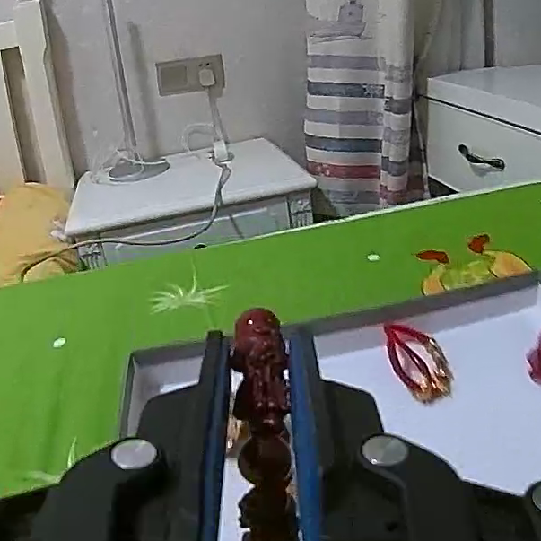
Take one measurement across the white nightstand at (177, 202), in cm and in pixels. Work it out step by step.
Real size ≈ 51.8 cm
Endpoints: (66, 224), (312, 176)
Apparent size = √((312 - 66)² + (224 - 176)²) = 251 px
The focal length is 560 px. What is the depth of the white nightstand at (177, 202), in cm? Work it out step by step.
Distance from the camera = focal length × real size / apparent size = 560 × 51.8 / 251 = 115.6 cm
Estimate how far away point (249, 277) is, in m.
0.466
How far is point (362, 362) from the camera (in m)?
0.338
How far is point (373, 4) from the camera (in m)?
1.089
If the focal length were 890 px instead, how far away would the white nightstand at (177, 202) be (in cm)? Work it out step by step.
Distance from the camera = focal length × real size / apparent size = 890 × 51.8 / 251 = 183.7 cm
